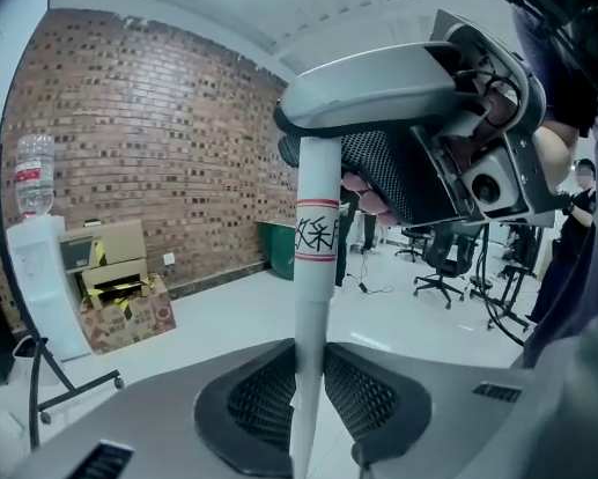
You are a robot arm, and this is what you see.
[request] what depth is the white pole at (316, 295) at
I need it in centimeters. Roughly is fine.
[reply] 7
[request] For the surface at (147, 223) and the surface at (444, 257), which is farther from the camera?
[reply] surface at (444, 257)
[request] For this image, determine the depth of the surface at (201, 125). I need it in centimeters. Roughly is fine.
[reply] 128
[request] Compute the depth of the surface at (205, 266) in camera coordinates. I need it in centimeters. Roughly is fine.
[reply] 158
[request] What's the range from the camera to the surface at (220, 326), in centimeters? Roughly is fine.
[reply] 112
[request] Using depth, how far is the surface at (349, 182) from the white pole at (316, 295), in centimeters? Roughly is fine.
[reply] 9
